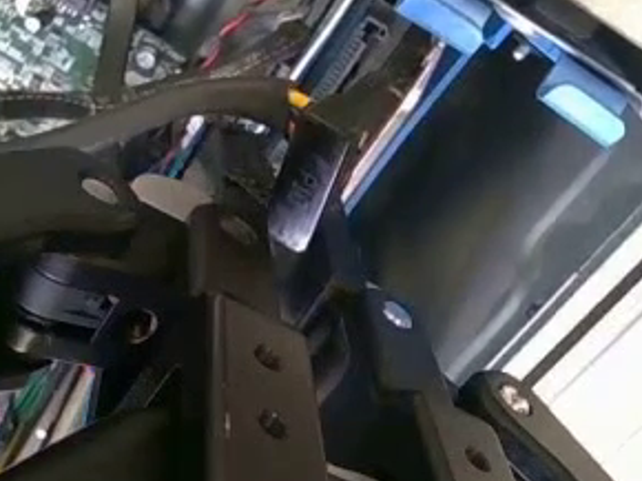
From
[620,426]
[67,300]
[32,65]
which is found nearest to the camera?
[67,300]

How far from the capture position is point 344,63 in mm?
173

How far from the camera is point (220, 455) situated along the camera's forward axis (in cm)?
7.5

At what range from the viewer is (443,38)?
16.2 cm

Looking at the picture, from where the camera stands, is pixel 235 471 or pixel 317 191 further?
pixel 317 191

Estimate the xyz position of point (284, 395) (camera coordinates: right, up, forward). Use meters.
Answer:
(-0.004, -0.015, 0.088)

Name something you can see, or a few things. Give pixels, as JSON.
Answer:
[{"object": "black wire plug", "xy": [311, 131]}]

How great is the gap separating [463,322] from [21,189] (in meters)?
0.14

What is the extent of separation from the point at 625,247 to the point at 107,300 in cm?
10.6

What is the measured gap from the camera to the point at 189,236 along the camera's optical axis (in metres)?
0.12

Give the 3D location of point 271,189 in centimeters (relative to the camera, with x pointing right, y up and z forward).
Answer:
(-0.8, 0.8, 14.1)

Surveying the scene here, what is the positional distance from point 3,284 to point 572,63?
114 millimetres

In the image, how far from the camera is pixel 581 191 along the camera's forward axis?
0.20 metres

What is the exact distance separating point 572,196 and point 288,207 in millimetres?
90

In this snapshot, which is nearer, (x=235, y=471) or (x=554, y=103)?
(x=235, y=471)

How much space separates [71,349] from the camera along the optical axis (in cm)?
10.4

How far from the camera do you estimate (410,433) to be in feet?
0.32

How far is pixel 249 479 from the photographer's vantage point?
0.245 ft
